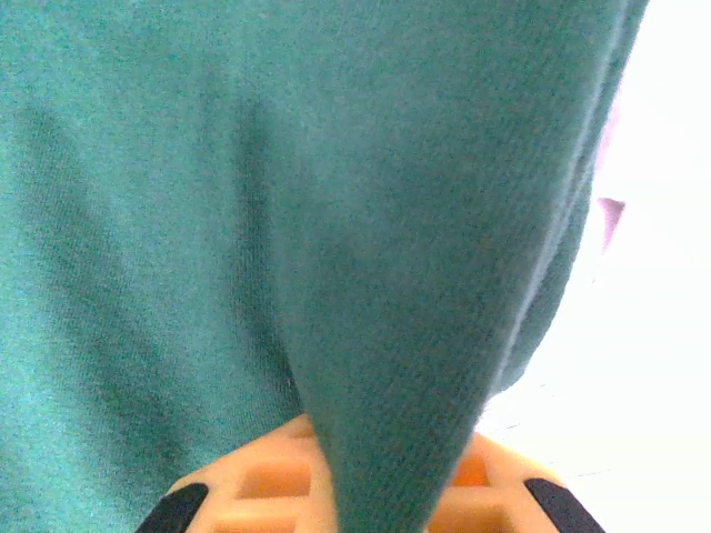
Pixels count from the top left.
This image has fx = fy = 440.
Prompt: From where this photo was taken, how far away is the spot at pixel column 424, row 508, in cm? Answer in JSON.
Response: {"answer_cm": 5.7}

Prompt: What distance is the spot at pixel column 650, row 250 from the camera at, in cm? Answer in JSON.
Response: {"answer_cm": 15.2}

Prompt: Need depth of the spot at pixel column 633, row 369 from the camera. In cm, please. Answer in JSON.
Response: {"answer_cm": 17.5}

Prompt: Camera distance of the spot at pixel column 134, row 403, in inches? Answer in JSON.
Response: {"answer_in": 4.7}

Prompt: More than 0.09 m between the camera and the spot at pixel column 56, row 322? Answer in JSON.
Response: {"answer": true}

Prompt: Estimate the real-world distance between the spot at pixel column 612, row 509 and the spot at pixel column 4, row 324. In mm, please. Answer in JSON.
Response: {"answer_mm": 225}

